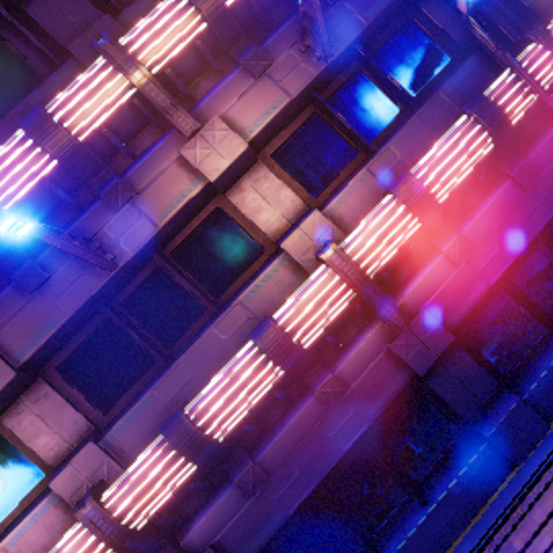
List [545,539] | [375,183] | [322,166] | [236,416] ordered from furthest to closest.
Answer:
[322,166]
[375,183]
[236,416]
[545,539]

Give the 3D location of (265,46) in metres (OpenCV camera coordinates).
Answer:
(-0.14, -3.98, 11.28)

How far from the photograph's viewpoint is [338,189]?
37.2 ft

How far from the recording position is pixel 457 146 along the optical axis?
401 inches

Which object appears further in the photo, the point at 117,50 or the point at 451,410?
the point at 451,410

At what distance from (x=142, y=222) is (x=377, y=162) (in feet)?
13.1

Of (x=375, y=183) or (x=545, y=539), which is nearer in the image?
(x=545, y=539)

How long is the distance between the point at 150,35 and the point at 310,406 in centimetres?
639

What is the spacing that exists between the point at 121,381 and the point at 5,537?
2.71m

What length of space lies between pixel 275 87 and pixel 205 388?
509cm

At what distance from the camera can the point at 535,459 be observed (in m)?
10.2

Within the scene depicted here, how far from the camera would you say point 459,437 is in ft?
37.1

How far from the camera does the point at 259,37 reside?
11469mm

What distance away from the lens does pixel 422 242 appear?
11.1 m

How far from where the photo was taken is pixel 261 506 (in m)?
10.9

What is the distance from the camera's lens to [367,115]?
11863 millimetres

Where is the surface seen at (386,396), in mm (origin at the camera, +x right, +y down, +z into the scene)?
(1872, 1976, 10899)

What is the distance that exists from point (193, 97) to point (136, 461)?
19.2 feet

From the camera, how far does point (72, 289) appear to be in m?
11.3

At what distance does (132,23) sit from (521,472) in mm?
9862

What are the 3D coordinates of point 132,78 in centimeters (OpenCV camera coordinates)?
(-212, -305, 1049)

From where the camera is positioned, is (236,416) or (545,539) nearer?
(545,539)

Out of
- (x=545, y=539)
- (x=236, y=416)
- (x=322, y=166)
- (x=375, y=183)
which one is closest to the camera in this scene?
(x=545, y=539)
